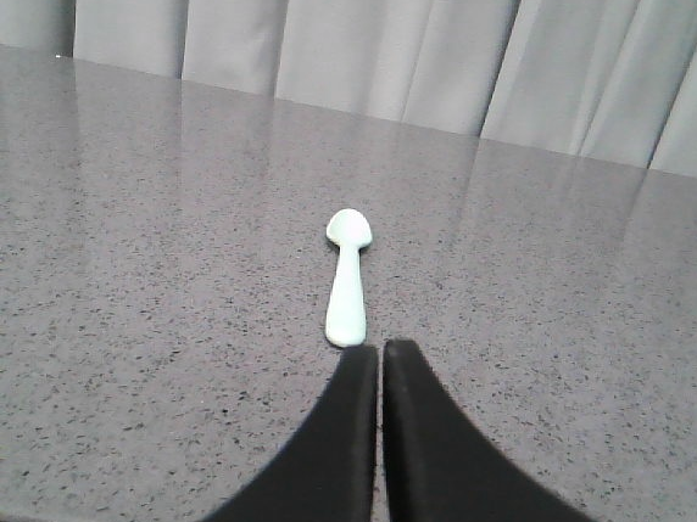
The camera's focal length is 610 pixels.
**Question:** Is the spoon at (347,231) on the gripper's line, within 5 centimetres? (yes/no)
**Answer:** No

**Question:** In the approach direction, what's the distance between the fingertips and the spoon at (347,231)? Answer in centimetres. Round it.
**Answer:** I'd say 29 centimetres.

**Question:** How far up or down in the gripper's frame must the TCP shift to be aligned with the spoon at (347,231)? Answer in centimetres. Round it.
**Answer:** It's 8 centimetres down in the gripper's frame.

